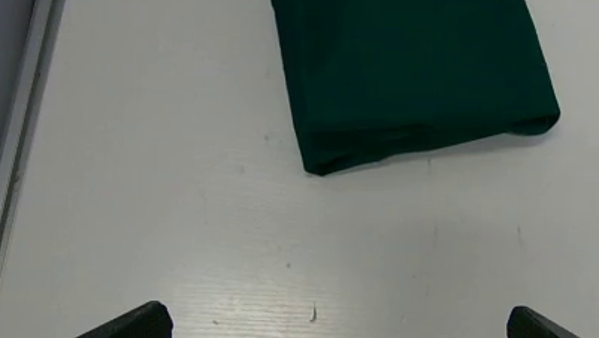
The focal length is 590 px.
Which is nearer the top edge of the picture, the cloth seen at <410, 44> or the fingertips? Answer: The cloth seen at <410, 44> is nearer the top of the picture than the fingertips.
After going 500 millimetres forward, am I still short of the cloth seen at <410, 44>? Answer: no
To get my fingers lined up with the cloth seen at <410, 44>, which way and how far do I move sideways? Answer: Best guess: 38 millimetres right.
